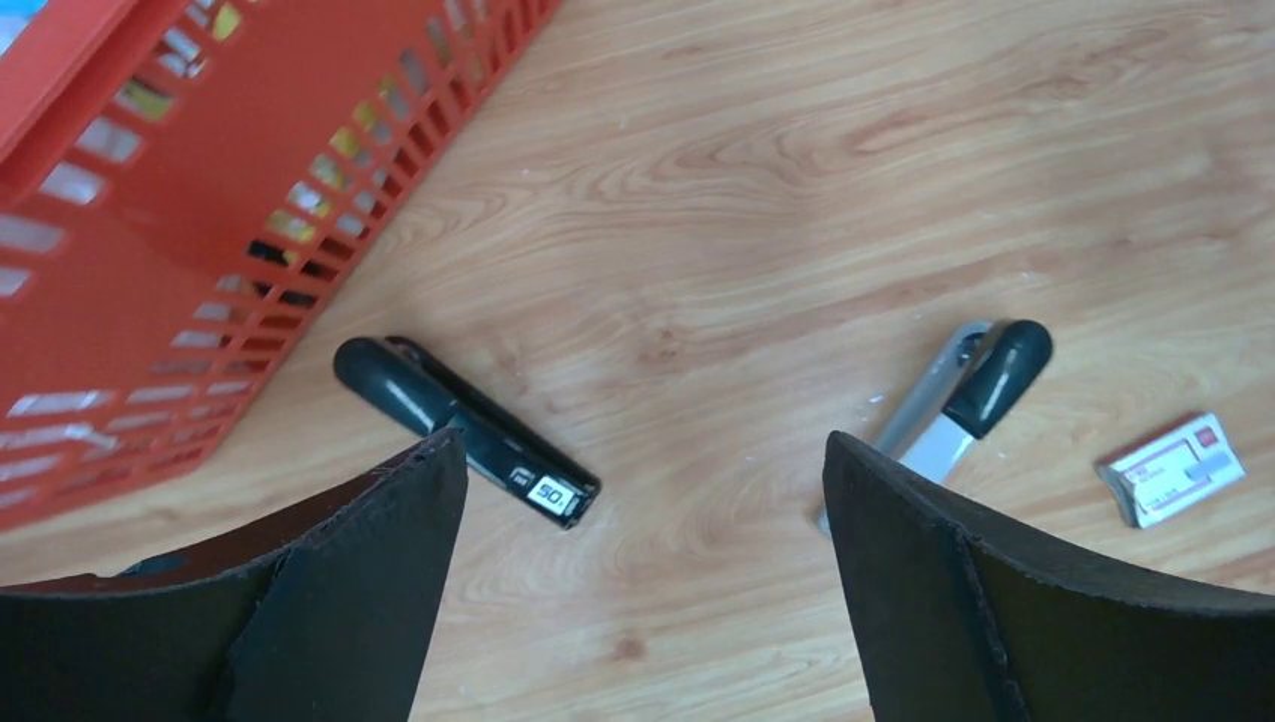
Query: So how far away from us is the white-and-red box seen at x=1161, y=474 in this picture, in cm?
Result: roughly 36 centimetres
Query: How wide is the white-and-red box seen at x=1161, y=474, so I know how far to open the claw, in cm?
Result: roughly 4 centimetres
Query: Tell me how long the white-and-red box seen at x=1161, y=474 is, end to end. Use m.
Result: roughly 0.07 metres
